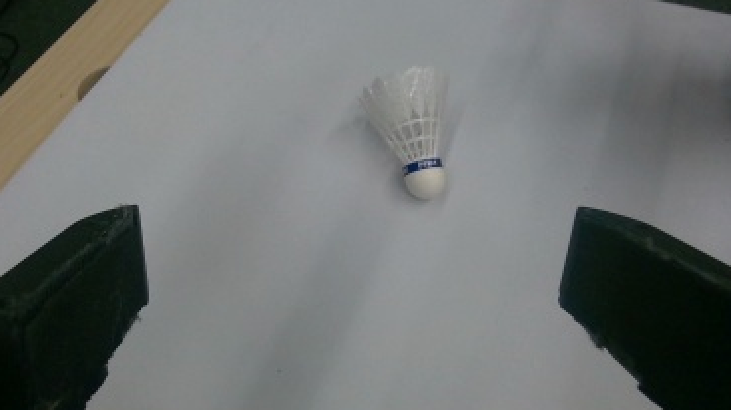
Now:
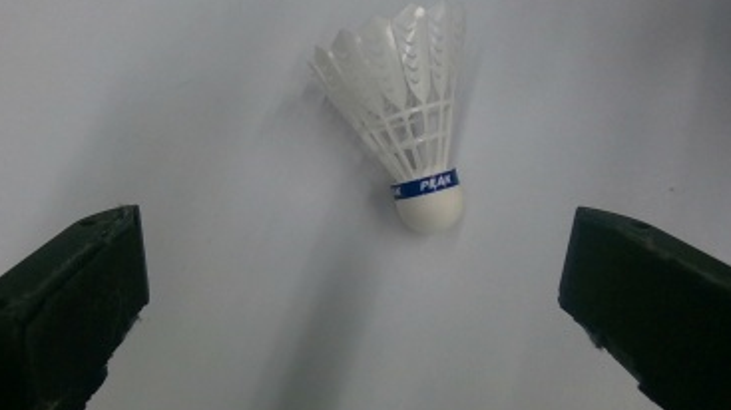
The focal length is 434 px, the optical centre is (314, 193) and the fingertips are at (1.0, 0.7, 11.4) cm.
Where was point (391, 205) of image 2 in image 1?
[401, 180]
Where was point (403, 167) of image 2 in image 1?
[408, 155]
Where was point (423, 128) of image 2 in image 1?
[421, 132]
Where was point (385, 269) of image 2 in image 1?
[391, 227]
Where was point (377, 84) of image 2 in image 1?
[395, 106]
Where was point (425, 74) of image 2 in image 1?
[422, 102]
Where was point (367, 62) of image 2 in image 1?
[390, 94]
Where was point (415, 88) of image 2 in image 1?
[417, 109]
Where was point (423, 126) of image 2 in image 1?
[421, 131]
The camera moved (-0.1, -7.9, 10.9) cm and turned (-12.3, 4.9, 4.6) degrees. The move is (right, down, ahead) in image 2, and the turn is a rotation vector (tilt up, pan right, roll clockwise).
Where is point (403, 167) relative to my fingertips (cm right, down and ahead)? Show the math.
Same point in image 1: (408, 155)
Lens distortion: small
Without the rotation = (408, 155) rotated by (12.3, -4.9, -4.6) degrees = (366, 53)
Parallax in y = 53 - 167 = -114 px
Pixels from centre = 53 - 193 = -140 px
Depth = (focal length * move down - pixels from centre * move ahead) / parallax = (434 * (-7.9) - (-140) * 10.9) / (-114) = (-3428.6 - (-1526)) / (-114) = -1902.6 / (-114) = 16.7 cm
Right of the camera = (x - centre x) * depth / focal length = (403 - 314) * 16.7 / 434 = 3.4 cm
Down from the camera = (y - centre y) * depth / focal length = (167 - 193) * 16.7 / 434 = -1.0 cm
From the fingertips = (right, down, depth) - fingertips = (3.4, -1.0, 16.7) - (1.0, 0.7, 11.4) = (2.4, -1.7, 5.3) cm
Between the fingers? no
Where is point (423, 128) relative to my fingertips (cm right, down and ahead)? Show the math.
Same point in image 1: (421, 132)
Lens distortion: small
Without the rotation = (421, 132) rotated by (12.3, -4.9, -4.6) degrees = (378, 27)
Parallax in y = 27 - 128 = -101 px
Pixels from centre = 27 - 193 = -166 px
Depth = (focal length * move down - pixels from centre * move ahead) / parallax = (434 * (-7.9) - (-166) * 10.9) / (-101) = (-3428.6 - (-1809.4)) / (-101) = -1619.2 / (-101) = 16.0 cm
Right of the camera = (x - centre x) * depth / focal length = (423 - 314) * 16.0 / 434 = 4.0 cm
Down from the camera = (y - centre y) * depth / focal length = (128 - 193) * 16.0 / 434 = -2.4 cm
From the fingertips = (right, down, depth) - fingertips = (4.0, -2.4, 16.0) - (1.0, 0.7, 11.4) = (3.0, -3.1, 4.6) cm
Between the fingers? no
